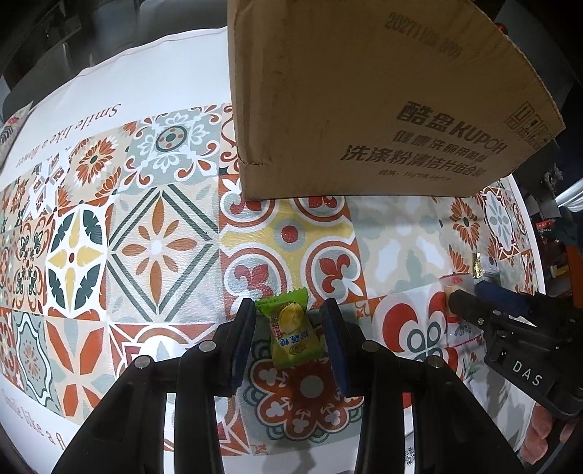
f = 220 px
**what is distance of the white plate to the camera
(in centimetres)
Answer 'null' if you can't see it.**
null

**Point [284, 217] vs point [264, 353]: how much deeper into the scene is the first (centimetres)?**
2.6 cm.

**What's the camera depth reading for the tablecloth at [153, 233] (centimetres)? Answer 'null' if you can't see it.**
13.5 cm.

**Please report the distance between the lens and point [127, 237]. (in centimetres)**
13.1 cm.

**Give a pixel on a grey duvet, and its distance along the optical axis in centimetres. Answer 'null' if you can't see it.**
null

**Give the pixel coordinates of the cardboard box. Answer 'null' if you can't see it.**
[364, 91]

